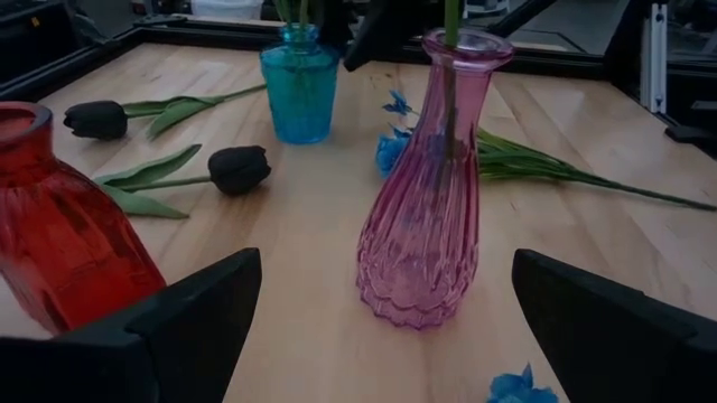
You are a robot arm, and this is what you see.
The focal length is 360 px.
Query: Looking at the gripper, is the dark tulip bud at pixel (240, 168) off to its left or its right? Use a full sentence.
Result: Horizontally, the dark tulip bud at pixel (240, 168) is offset from the gripper to the left.
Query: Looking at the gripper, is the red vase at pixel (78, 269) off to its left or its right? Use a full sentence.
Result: Horizontally, the red vase at pixel (78, 269) is offset from the gripper to the left.
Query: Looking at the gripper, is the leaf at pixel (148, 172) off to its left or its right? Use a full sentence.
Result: Horizontally, the leaf at pixel (148, 172) is offset from the gripper to the left.
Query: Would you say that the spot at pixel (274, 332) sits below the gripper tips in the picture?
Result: Yes.
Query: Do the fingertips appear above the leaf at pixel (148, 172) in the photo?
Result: No.
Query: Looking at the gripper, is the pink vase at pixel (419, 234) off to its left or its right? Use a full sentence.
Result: Horizontally, the pink vase at pixel (419, 234) is offset from the gripper to the right.
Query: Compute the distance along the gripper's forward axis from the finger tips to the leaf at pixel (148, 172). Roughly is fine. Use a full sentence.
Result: Along the tool axis, the leaf at pixel (148, 172) sits beyond the tool tip by 17 cm.
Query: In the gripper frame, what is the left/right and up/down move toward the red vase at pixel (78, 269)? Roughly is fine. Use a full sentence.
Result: To center the red vase at pixel (78, 269) on the tool axis, the gripper moves 14 cm to the left and 3 cm down.
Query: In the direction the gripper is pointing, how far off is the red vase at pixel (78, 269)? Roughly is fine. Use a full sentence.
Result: The along-axis distance from the fingertips to the red vase at pixel (78, 269) works out to 5 cm.
